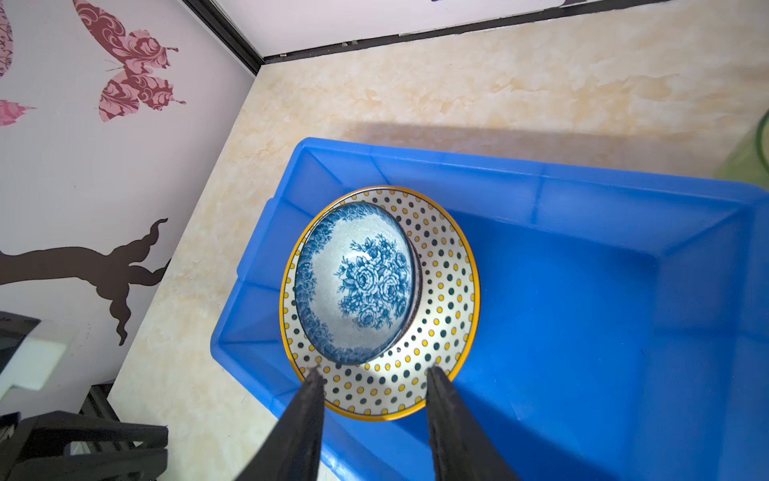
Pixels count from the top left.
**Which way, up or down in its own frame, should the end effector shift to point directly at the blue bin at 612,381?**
down

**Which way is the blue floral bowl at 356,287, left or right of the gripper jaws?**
left

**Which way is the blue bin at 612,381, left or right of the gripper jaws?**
right

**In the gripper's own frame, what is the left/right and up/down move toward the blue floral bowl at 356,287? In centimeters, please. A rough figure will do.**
left by 1; down by 8

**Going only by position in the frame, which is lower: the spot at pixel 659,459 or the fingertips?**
the spot at pixel 659,459

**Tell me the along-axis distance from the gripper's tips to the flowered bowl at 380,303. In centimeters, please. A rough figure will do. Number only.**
13

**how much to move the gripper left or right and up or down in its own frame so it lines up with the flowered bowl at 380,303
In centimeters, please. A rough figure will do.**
right by 1; down by 8

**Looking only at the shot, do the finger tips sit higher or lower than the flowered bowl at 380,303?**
lower

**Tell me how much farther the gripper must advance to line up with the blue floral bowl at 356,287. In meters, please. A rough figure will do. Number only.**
0.15

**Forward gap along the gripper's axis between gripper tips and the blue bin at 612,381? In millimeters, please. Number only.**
72

